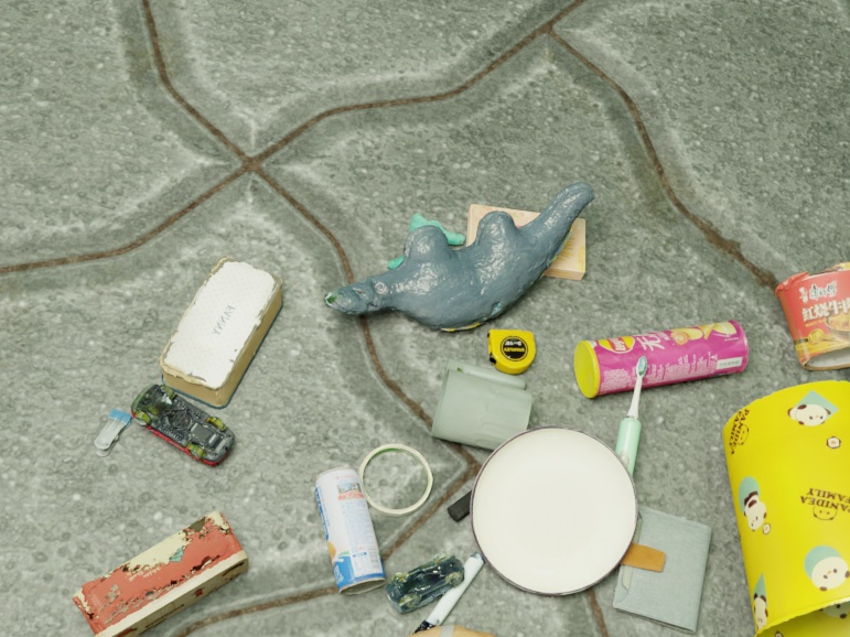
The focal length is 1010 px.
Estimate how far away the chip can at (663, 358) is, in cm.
127.2
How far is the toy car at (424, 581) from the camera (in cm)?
112.0
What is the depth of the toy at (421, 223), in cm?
130.2
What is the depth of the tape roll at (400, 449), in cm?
117.6
